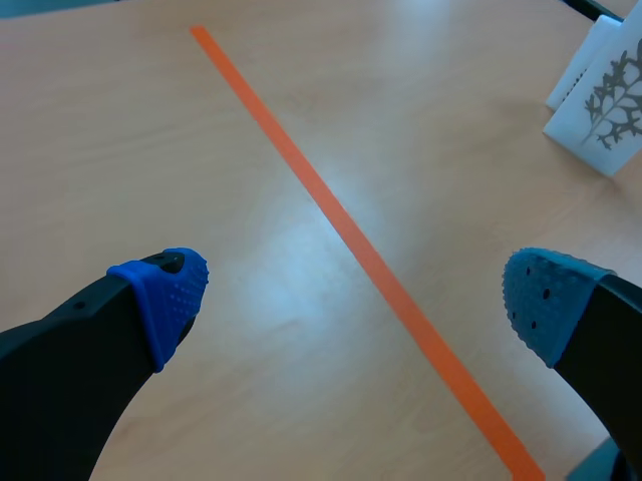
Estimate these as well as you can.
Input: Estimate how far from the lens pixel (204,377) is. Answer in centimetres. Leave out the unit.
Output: 27.1
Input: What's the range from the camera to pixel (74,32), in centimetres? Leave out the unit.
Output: 45.8
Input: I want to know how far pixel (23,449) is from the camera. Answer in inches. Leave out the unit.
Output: 2.4
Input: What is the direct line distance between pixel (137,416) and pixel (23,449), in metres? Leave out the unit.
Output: 0.222
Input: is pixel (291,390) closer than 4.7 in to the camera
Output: no
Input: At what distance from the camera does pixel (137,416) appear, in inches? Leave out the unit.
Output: 10.0
